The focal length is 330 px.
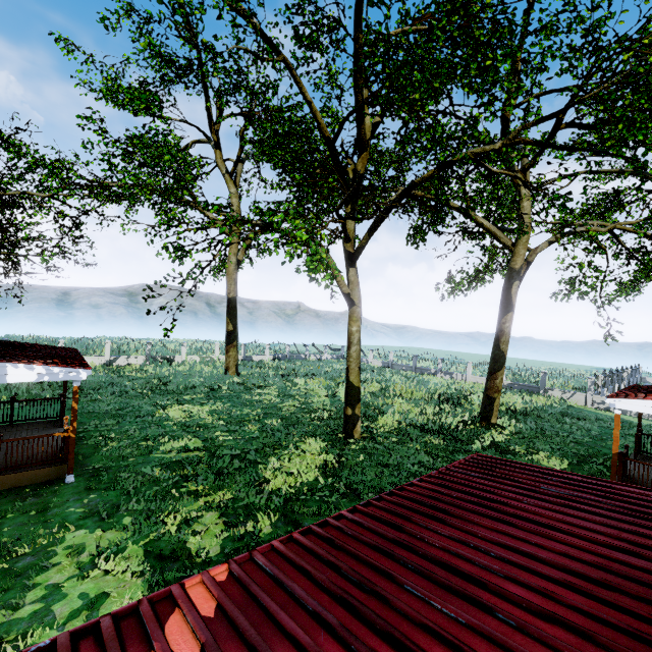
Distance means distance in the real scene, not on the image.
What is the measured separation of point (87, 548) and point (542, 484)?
8.34 metres

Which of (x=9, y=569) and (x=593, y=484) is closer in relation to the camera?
(x=593, y=484)

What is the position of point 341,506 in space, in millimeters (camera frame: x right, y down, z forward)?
(427, 4893, 8820)

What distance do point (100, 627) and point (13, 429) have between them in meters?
14.3

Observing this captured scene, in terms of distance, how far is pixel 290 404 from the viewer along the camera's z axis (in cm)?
1955

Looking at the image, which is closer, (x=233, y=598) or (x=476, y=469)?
(x=233, y=598)

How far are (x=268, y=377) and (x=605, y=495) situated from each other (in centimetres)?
2464

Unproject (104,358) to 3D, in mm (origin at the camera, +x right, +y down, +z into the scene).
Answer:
(-19318, 2798, 28422)

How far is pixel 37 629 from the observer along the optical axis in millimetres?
4910

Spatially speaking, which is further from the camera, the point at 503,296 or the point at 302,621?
the point at 503,296

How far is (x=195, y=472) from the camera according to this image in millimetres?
10164

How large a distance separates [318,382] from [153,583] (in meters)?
20.4

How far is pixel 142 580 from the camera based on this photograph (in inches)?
234

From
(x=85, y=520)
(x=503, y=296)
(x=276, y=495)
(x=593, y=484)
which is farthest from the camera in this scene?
(x=503, y=296)

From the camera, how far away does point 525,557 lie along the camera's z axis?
2.23 meters

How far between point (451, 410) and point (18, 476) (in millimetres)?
19532

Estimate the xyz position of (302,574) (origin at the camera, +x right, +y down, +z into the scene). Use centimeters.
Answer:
(-16, 161, 211)

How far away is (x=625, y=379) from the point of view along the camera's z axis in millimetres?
35656

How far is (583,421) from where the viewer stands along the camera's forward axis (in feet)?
66.3

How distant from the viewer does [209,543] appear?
6.91 meters

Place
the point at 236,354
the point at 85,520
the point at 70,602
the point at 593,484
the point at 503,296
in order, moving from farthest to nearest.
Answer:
the point at 236,354 → the point at 503,296 → the point at 85,520 → the point at 70,602 → the point at 593,484

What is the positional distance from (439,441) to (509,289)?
870 cm

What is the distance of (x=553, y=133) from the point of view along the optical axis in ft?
53.0
